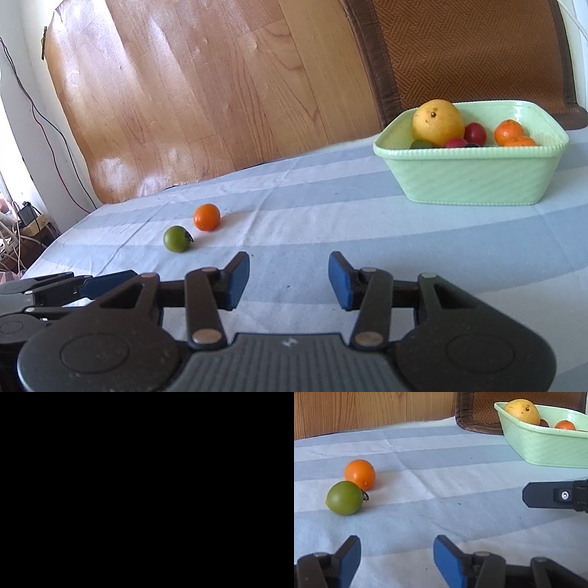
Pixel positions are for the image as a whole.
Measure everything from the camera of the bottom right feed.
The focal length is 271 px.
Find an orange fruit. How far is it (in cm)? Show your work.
Location: (360, 474)
Edges: (347, 465), (375, 481)
Size in the image = sqrt((375 - 347)^2 + (481 - 465)^2) = 32 px
Actual size ≈ 3.1 cm
Distance = focal length * actual size / size in the image = 271 * 3.1 / 32 = 26.3 cm
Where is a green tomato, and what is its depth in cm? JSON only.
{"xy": [344, 498], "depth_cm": 21.7}
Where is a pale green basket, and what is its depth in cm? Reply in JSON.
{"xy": [560, 449], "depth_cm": 29.4}
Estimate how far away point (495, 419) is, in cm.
49.9
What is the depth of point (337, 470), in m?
0.307
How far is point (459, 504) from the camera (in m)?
0.243
